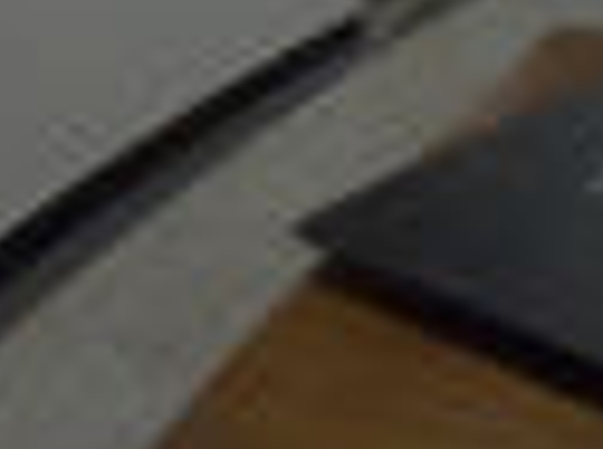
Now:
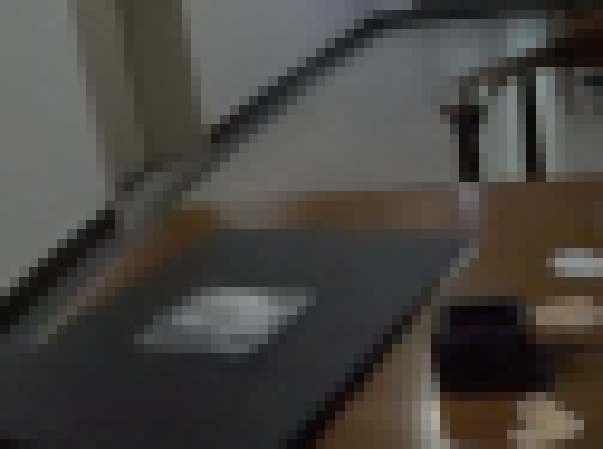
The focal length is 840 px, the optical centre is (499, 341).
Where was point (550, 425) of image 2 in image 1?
out of view
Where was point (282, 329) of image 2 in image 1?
out of view
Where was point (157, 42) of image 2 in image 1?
out of view
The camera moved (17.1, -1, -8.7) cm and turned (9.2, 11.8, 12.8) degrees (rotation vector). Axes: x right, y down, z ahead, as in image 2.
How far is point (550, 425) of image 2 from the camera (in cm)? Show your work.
In image 1: out of view, so can't triangulate
Estimated depth ≈ 39.4 cm
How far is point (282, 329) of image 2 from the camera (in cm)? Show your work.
In image 1: out of view, so can't triangulate
Estimated depth ≈ 47.6 cm
